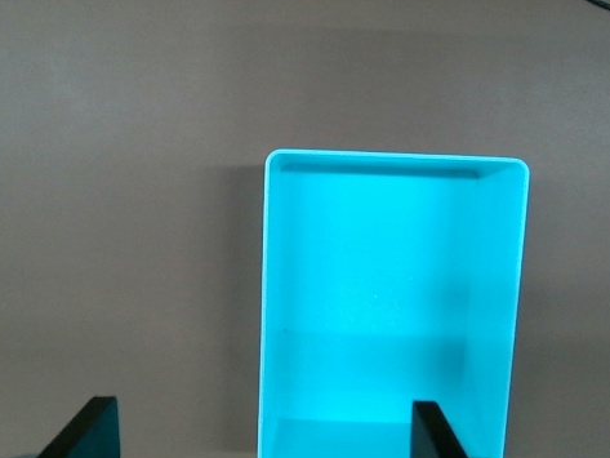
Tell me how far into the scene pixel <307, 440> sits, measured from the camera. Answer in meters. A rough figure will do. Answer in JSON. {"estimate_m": 0.55}
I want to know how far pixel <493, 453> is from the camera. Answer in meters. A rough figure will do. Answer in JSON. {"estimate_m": 0.49}
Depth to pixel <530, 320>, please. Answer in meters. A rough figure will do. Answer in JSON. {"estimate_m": 0.58}
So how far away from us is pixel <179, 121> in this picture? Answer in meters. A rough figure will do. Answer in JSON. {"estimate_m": 0.55}
